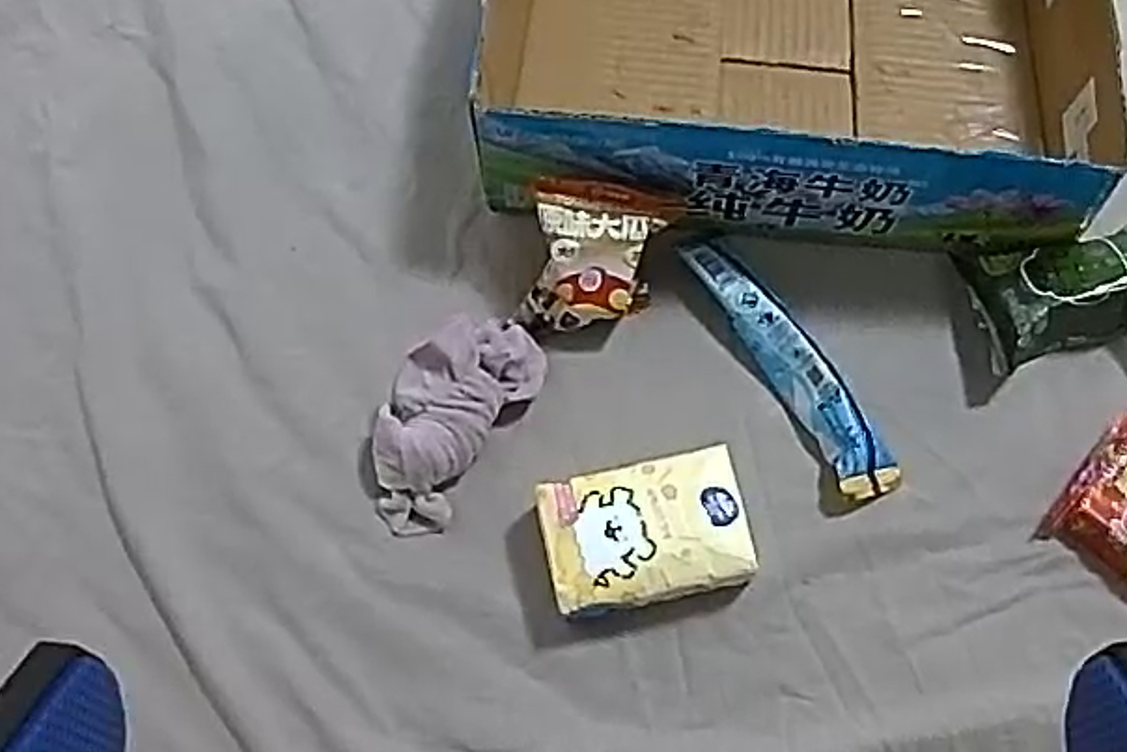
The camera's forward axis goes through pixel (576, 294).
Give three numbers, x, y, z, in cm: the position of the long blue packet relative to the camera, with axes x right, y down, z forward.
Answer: (10.0, 3.2, 56.6)
